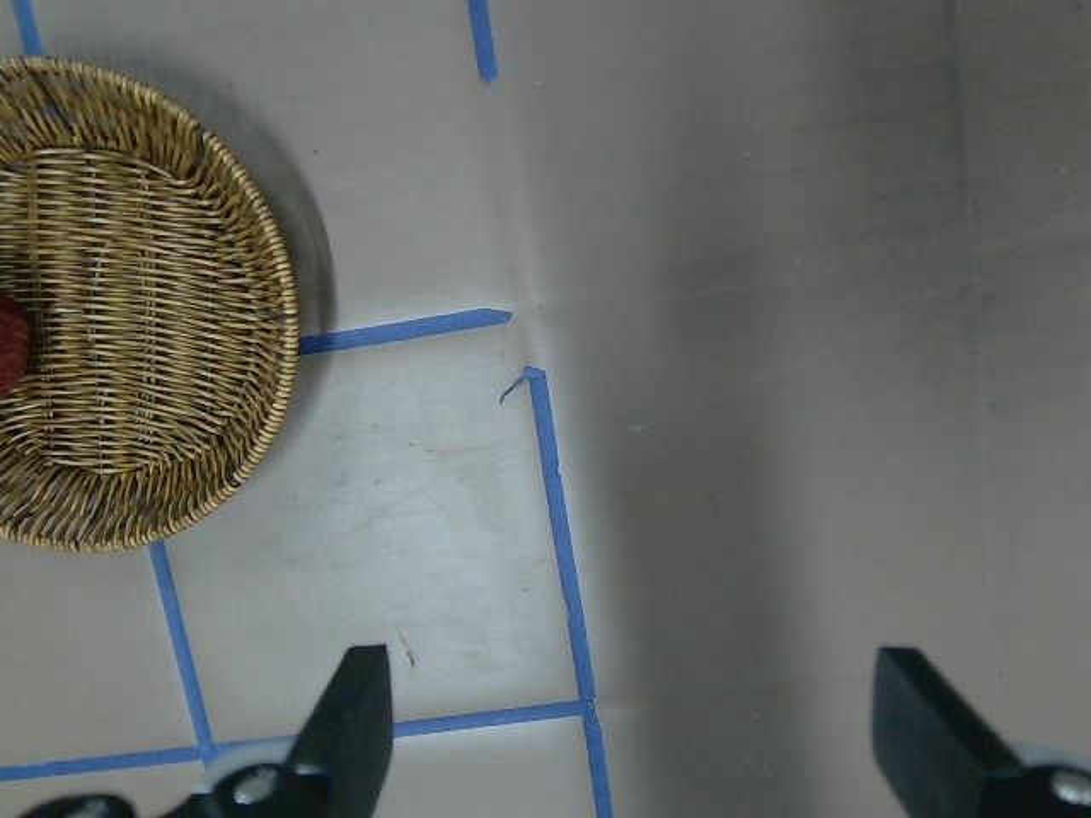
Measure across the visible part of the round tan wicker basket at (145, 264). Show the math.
Actual size ~ 23.1 cm
Edges: (149, 87), (149, 542)
Size in the image = 542 - 87 = 455 px
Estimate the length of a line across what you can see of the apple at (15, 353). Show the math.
Actual size ~ 4.4 cm
Edges: (15, 302), (15, 385)
Size in the image = 385 - 302 = 83 px
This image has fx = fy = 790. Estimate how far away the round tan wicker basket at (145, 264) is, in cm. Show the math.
Depth = focal length * actual size / size in the image = 790 * 23.1 / 455 = 40.1 cm
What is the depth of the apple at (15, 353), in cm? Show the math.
Depth = focal length * actual size / size in the image = 790 * 4.4 / 83 = 41.9 cm
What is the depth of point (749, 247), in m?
0.421
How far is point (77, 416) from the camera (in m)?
0.441
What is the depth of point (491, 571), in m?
0.456
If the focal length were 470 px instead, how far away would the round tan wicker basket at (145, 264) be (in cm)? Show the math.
Depth = focal length * actual size / size in the image = 470 * 23.1 / 455 = 23.9 cm
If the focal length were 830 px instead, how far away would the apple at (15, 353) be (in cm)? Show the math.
Depth = focal length * actual size / size in the image = 830 * 4.4 / 83 = 44.0 cm
